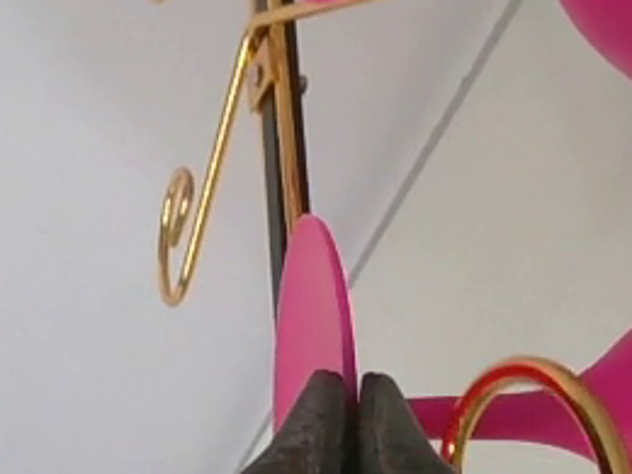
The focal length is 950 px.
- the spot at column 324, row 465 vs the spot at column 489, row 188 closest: The spot at column 324, row 465.
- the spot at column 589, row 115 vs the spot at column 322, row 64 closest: The spot at column 589, row 115.
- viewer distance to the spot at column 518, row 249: 25.1 inches.
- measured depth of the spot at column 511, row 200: 25.8 inches.
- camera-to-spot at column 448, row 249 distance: 28.4 inches.
